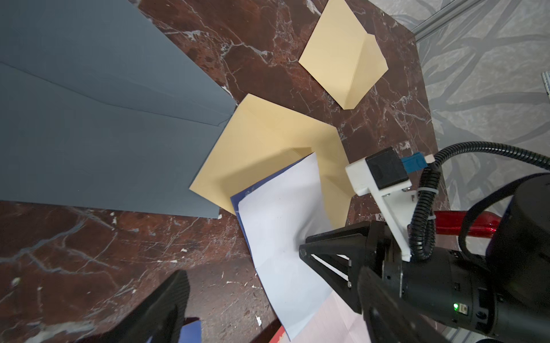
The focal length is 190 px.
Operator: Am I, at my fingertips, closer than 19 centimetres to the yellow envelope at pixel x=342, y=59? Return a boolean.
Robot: false
